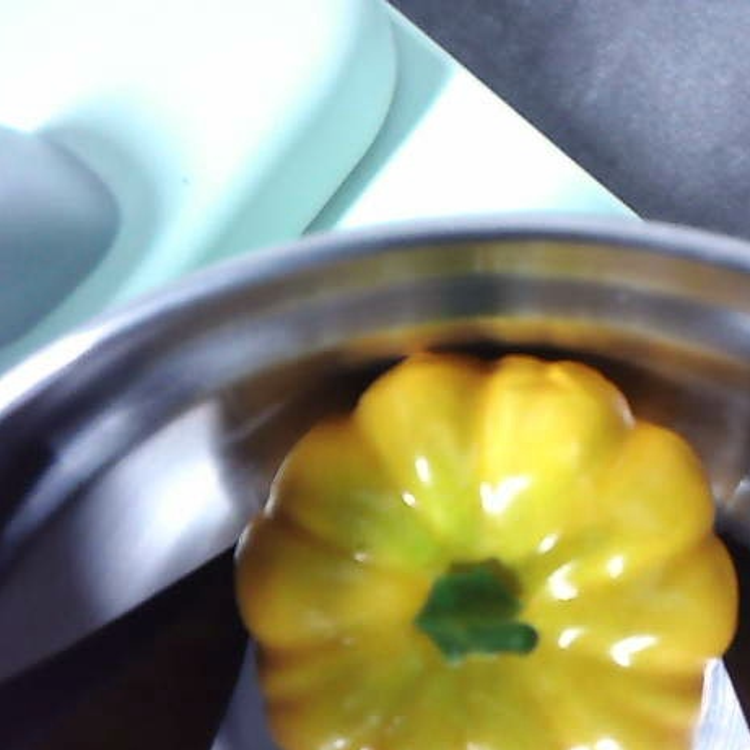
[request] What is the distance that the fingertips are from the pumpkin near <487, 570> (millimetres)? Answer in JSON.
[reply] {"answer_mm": 13}
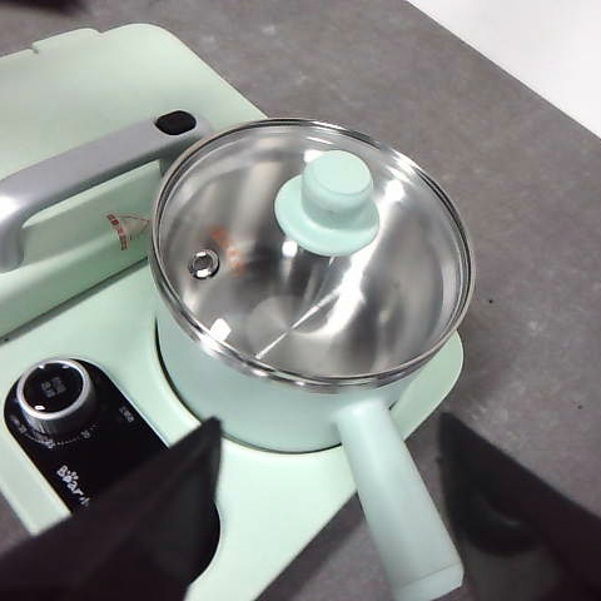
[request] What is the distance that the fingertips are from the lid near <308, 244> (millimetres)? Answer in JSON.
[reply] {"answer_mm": 137}
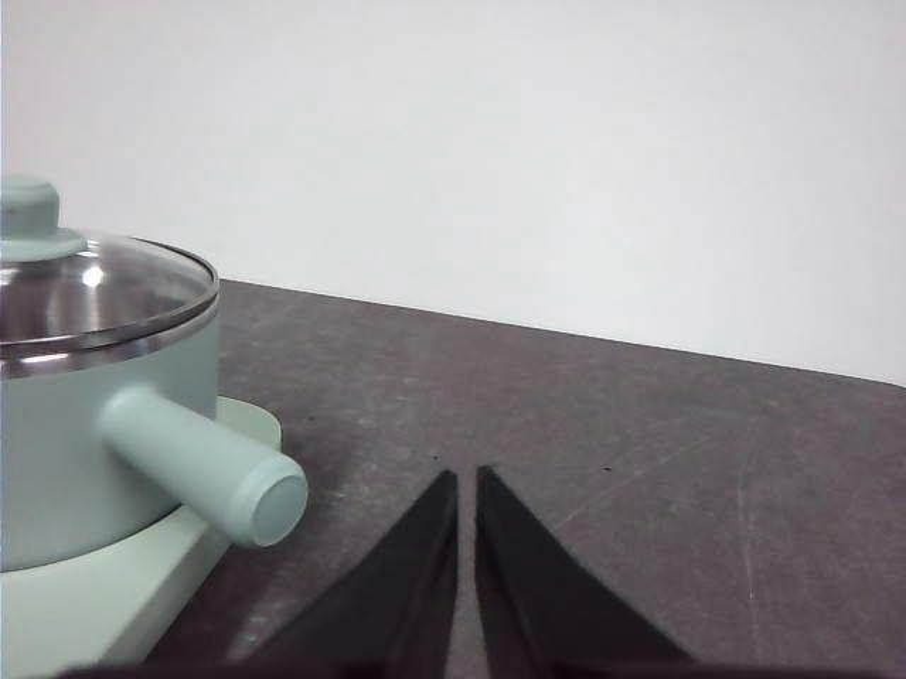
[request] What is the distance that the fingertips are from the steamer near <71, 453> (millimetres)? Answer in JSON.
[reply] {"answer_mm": 186}
